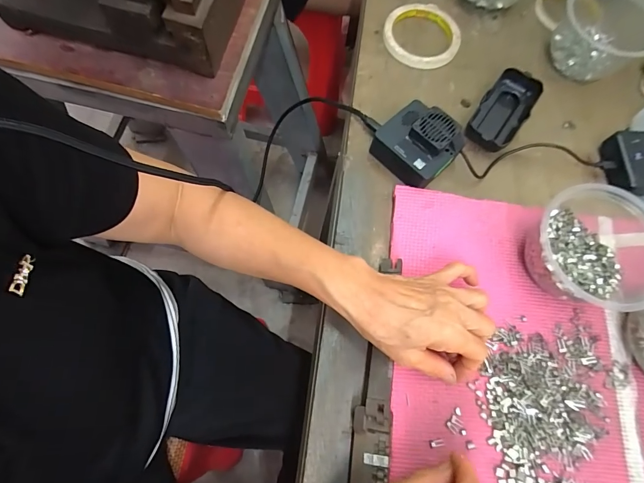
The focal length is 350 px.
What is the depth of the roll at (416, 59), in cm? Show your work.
Opposite edges: (383, 36), (461, 36)
True size ≈ 10.1 cm
Apparent size = 461 - 383 = 78 px
Depth = focal length * true size / apparent size = 350 * 10.1 / 78 = 45.3 cm
